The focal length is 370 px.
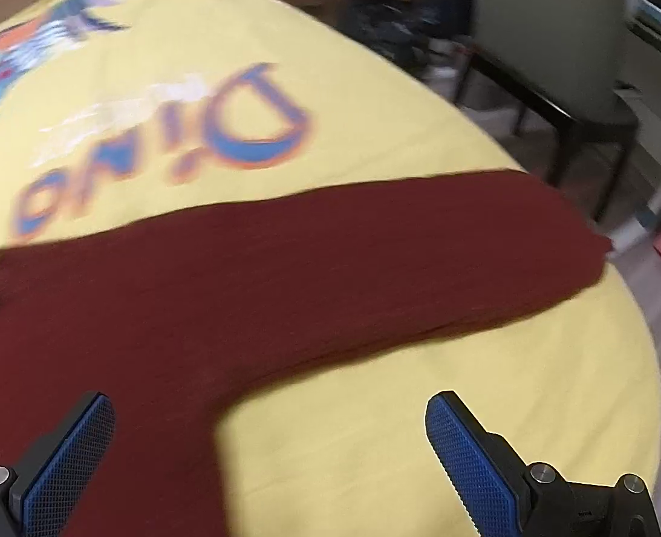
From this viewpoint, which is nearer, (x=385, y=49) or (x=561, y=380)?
(x=561, y=380)

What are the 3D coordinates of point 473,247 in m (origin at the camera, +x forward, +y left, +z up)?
(0.297, -0.120, 0.018)

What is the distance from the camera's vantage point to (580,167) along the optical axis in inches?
52.14

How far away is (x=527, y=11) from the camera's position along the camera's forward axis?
624 millimetres

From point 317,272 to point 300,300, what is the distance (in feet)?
0.09

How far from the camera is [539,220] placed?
32.6 cm

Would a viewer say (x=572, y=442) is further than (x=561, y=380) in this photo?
No

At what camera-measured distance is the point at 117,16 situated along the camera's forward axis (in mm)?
765

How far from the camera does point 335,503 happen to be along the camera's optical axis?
0.19 m

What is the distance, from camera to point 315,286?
265mm

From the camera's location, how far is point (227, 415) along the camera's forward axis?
221 mm

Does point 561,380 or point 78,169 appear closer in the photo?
point 561,380

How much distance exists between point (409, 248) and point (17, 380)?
330 mm

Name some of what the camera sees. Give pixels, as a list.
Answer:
- chair (553, 23)

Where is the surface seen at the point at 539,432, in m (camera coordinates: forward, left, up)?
(0.217, -0.153, -0.111)

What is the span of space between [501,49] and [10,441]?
112.6 centimetres

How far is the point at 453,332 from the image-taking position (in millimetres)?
260

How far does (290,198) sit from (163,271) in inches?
4.78
